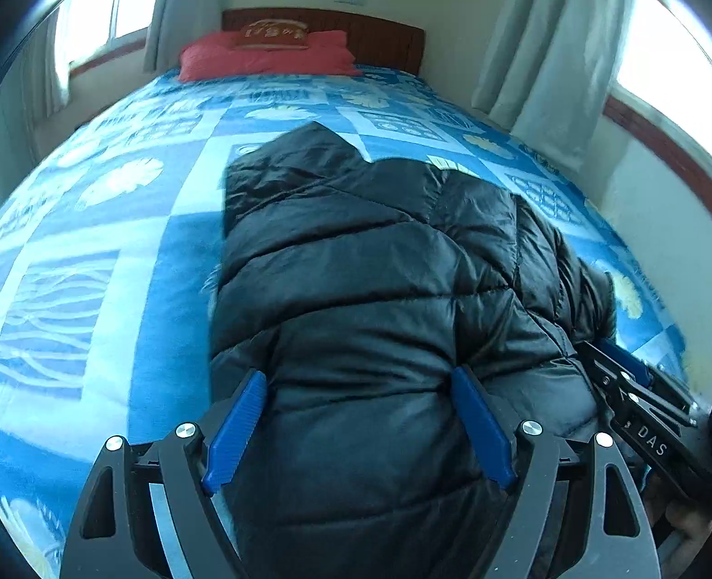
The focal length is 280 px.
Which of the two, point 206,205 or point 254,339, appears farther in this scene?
point 206,205

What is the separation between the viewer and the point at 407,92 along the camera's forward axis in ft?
2.939

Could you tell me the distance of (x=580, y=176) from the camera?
19.38 inches

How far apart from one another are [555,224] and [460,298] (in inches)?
16.08

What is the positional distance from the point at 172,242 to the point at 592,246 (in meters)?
0.616

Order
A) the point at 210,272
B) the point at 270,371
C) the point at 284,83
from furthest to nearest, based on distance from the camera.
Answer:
1. the point at 284,83
2. the point at 210,272
3. the point at 270,371

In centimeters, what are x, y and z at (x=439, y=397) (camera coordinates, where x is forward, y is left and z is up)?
(10.0, -3.3, -4.2)

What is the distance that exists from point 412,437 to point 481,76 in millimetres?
1066

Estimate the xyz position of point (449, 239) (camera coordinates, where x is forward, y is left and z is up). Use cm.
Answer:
(12.5, -4.4, 2.4)

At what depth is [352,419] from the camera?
9.2 centimetres

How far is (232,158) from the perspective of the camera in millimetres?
305

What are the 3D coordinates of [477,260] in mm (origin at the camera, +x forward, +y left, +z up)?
(121, -56, 14)

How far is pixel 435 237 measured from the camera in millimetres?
123

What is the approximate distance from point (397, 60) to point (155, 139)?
145.7 centimetres

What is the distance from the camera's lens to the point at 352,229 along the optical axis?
132 mm

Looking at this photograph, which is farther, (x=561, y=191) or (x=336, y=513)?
(x=561, y=191)

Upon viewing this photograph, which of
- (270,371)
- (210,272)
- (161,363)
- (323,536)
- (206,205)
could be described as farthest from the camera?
(206,205)

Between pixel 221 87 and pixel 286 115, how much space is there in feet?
1.566

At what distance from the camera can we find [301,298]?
0.112 metres

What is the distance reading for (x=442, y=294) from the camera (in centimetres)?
11.4

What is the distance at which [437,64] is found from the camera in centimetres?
103.3

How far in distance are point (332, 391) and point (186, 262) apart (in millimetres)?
170

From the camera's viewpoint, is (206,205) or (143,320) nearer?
(143,320)
